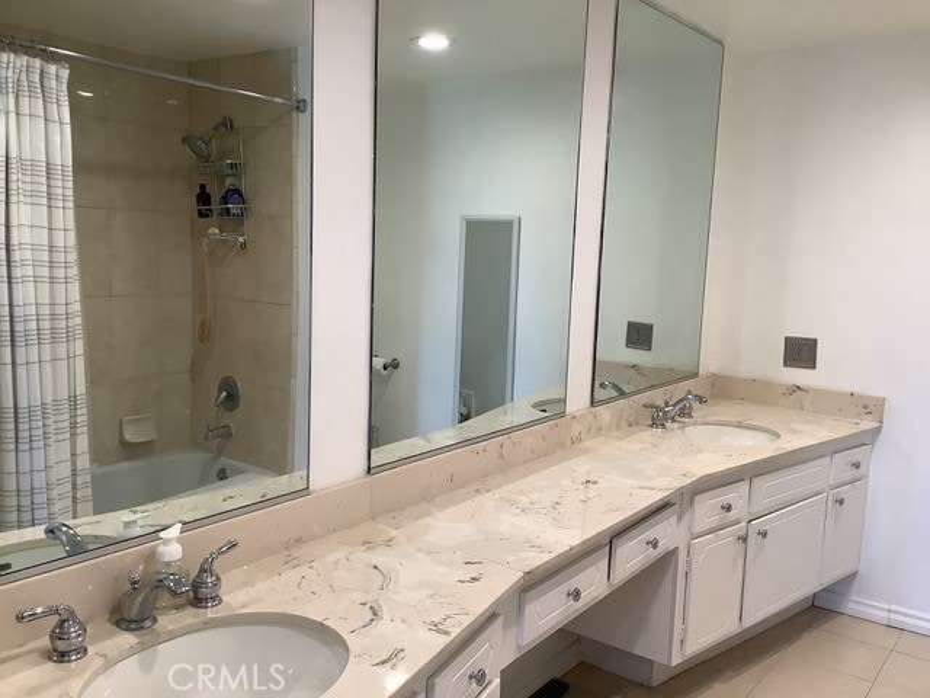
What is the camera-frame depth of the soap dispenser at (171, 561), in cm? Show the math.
Opposite edges: (164, 529), (173, 609)
Real size across the view ≈ 13.8 cm
Size in the image = √((173 - 164)² + (609 - 529)²) = 81 px
Focal length ≈ 780 px
Depth = focal length · real size / size in the image = 780 · 13.8 / 81 = 132.9 cm
